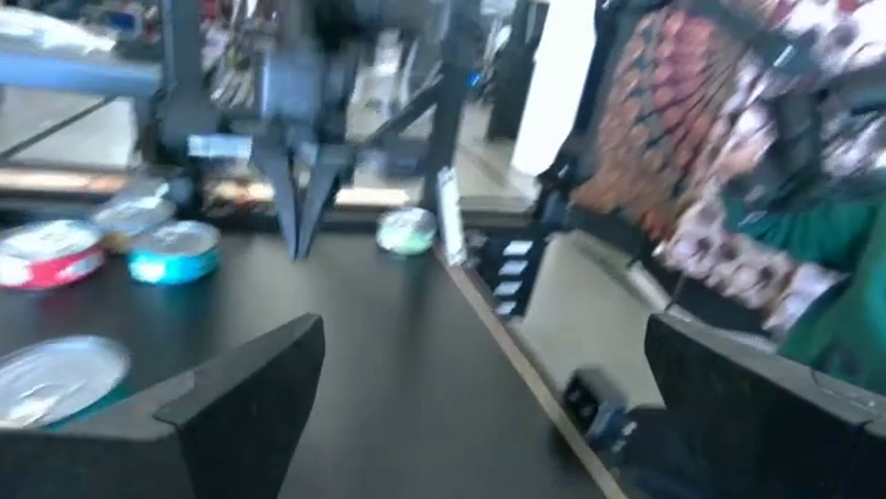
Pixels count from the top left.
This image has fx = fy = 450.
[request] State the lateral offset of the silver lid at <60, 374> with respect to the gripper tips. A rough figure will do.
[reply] Just about 28 centimeters left.
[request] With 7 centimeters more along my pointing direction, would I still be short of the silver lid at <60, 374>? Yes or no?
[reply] Yes
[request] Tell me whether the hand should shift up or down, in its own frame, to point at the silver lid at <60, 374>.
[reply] You'd move down.
